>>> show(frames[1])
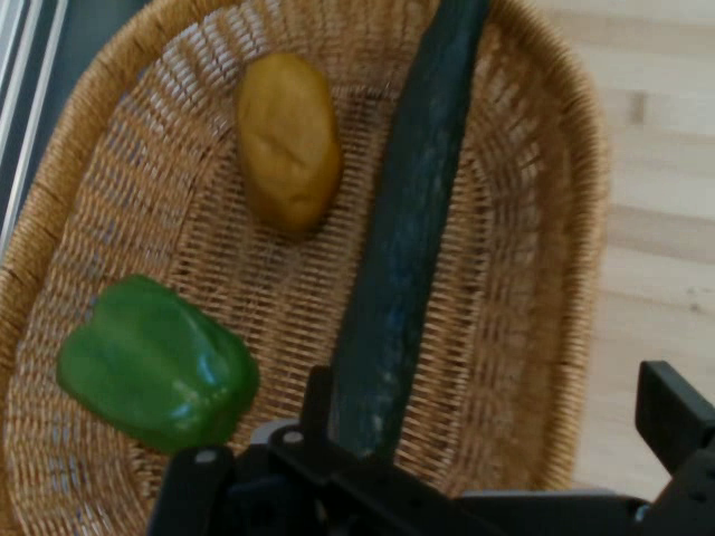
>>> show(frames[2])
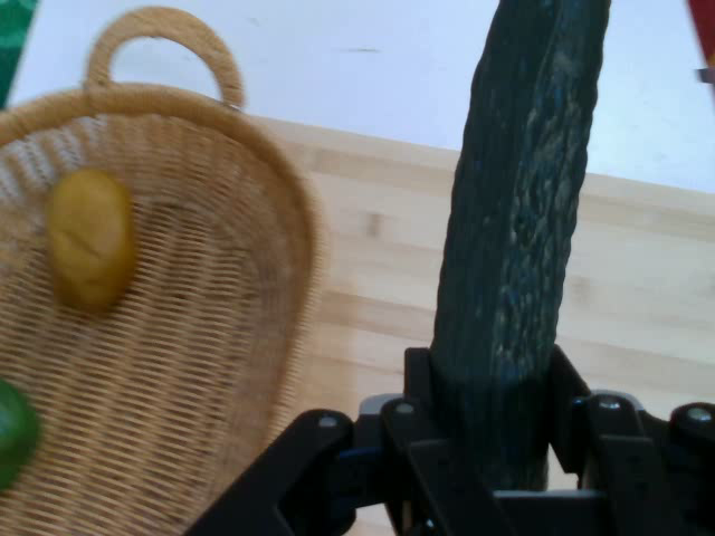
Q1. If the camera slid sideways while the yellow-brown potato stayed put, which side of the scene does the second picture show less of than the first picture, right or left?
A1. left

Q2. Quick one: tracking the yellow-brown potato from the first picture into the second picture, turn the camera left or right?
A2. left

